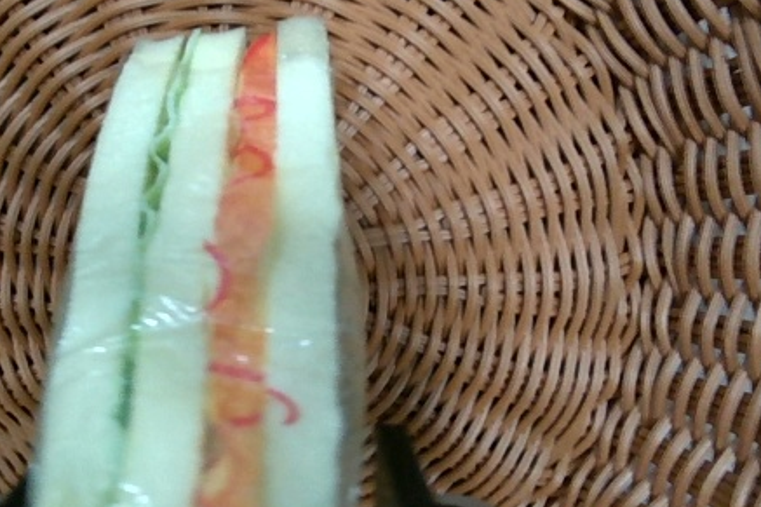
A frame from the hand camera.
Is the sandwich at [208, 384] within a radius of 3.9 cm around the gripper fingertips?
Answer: No.
